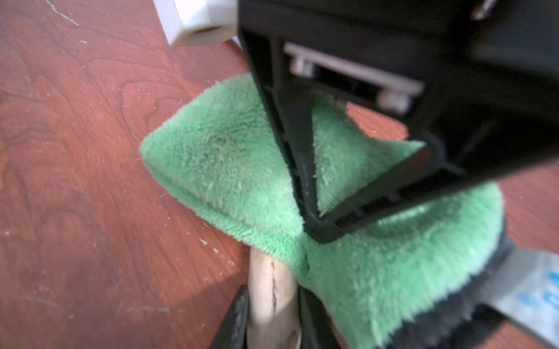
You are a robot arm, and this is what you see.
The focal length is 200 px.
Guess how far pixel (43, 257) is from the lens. 9.6 centimetres
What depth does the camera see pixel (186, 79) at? 16.4 centimetres
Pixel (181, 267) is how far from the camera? 10.1 centimetres
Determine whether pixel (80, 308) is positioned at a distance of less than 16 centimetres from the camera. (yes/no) yes
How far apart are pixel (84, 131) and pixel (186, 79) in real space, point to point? 7.9 centimetres
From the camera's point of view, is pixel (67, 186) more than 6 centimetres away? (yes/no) yes
